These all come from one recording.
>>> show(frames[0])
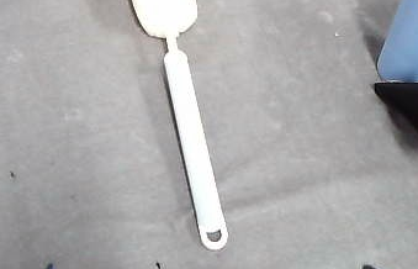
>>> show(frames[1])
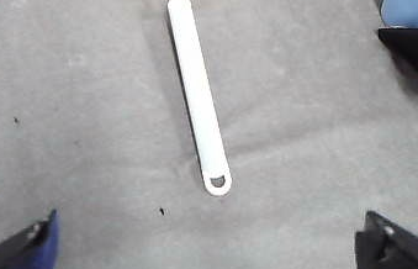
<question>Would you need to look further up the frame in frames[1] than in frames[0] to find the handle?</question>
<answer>Yes.</answer>
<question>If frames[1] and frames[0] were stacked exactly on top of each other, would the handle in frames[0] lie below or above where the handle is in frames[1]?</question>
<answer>Below.</answer>
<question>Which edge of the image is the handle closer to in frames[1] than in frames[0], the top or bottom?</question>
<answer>Top.</answer>
